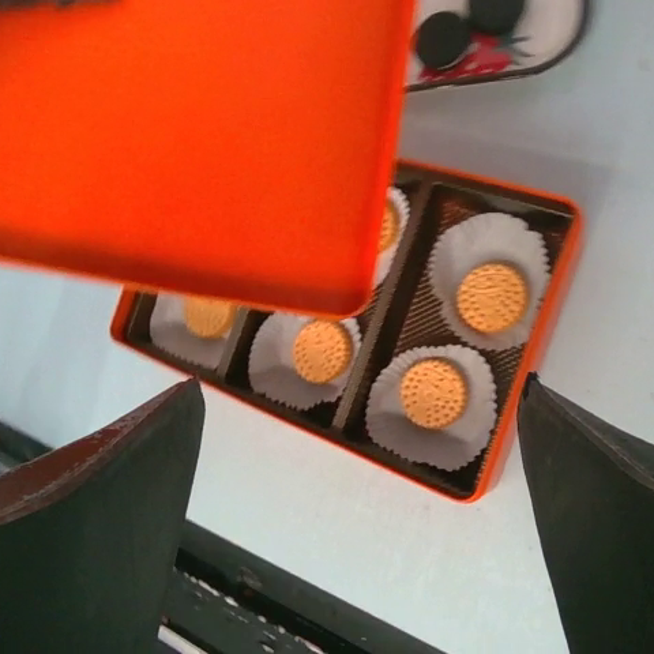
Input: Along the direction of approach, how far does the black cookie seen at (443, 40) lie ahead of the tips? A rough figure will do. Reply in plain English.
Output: Something like 0.37 m.
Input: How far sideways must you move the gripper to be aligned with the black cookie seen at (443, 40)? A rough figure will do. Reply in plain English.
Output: Estimate: 0.06 m to the right.
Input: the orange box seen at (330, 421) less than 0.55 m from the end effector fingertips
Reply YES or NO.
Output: YES
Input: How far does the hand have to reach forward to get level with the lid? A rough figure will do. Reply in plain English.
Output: 0.15 m ahead.
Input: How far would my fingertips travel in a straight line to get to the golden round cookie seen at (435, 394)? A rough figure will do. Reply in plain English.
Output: The fingertips are 0.27 m from the golden round cookie seen at (435, 394).
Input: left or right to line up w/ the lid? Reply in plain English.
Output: Going by the photo, left.
